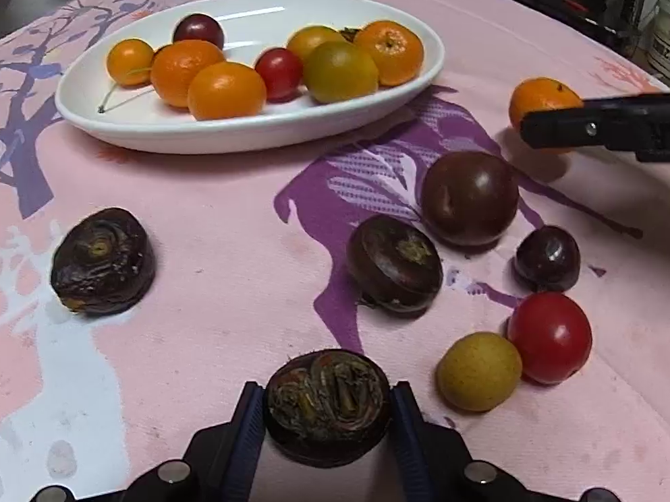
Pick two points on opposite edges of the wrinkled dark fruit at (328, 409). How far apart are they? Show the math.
True size: about 3.5 cm
Edges: (326, 349), (330, 468)
Size in pixels = sqrt((330 - 326)^2 + (468 - 349)^2) = 119 px
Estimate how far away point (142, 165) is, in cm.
19.2
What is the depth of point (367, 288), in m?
0.137
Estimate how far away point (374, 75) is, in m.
0.202
